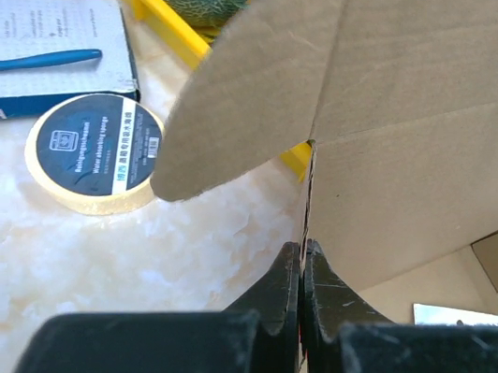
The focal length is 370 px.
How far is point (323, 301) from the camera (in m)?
0.085
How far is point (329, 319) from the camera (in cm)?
7.3
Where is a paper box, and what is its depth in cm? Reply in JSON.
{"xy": [440, 94], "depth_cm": 12.2}
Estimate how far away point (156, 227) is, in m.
0.325
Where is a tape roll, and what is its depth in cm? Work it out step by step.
Location: (93, 147)
Opposite edges: (83, 214), (101, 93)
Size in pixels = sqrt((101 - 83)**2 + (214 - 93)**2) = 122 px
Real size ~ 10.5 cm
Distance from the camera = focal length * real size / size in pixels = 370 * 10.5 / 122 = 31.8 cm
